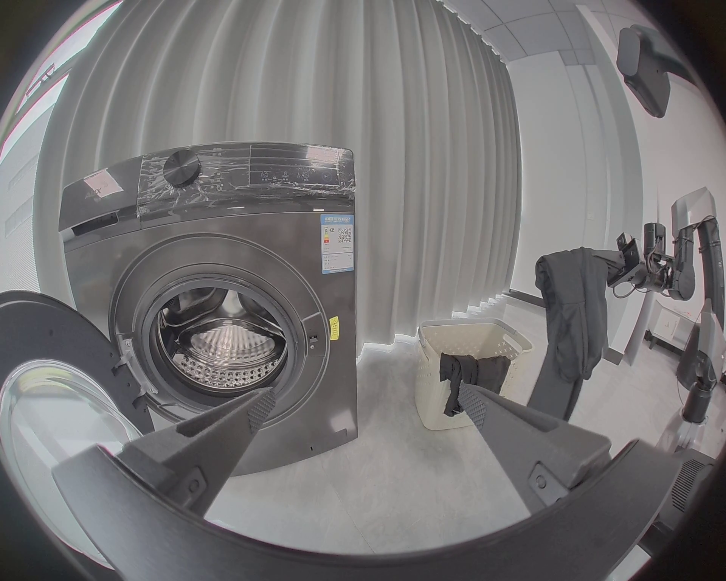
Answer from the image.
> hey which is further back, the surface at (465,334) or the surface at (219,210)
the surface at (465,334)
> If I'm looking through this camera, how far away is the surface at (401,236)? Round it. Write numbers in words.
ninety-four centimetres
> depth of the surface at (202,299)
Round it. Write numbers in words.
forty-nine centimetres
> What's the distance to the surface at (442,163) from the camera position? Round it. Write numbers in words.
ninety-eight centimetres
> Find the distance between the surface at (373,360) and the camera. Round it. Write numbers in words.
one hundred four centimetres
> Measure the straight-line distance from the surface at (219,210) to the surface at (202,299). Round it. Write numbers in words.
thirty-nine centimetres
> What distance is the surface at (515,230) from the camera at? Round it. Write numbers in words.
one hundred seventy-six centimetres
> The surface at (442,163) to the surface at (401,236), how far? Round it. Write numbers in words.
fifty-six centimetres
